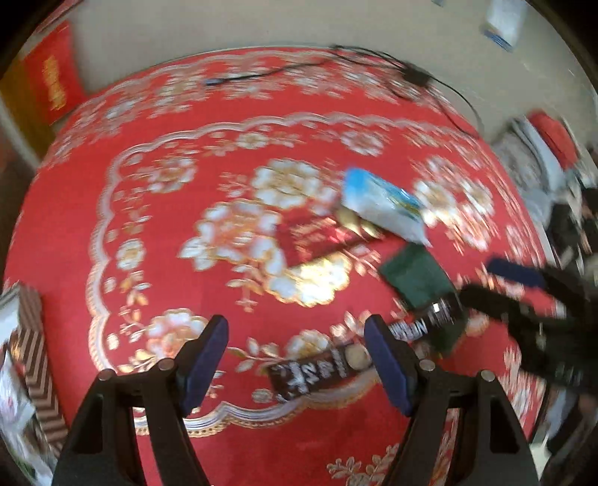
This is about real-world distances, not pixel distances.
(1) What's the spatial distance between the point at (431, 119) and the point at (191, 270)? A rough figure will do.
Solution: 40 cm
(2) Measure how far the point at (391, 439) and the point at (243, 449) are from each other. A rough figure will do.
Solution: 11 cm
(3) What distance separates the point at (431, 119) from the camera? A rough figure will do.
Solution: 27 cm
(4) Does the gap between the lens and the point at (391, 439) exceed 20 cm?
Solution: no
(5) Measure the straight-line distance from the point at (365, 286) to the point at (116, 154). A rough figure will do.
Solution: 29 cm
(6) Need to know if the point at (191, 270) is further from the camera than the point at (116, 154).
Solution: no
